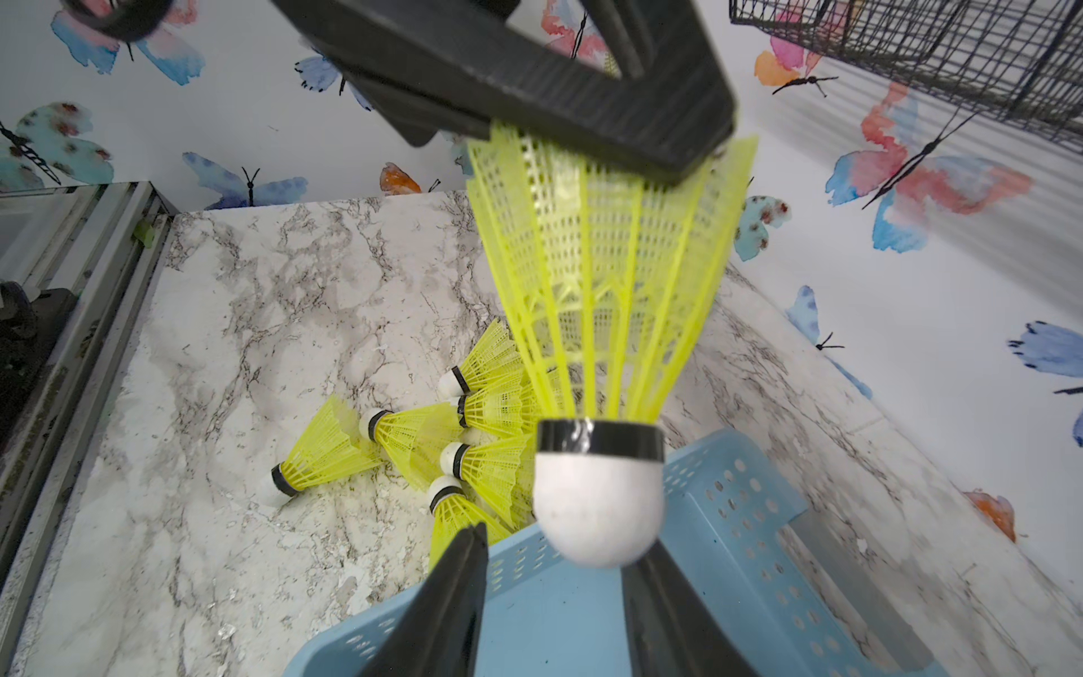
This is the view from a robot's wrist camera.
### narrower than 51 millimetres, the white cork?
Yes

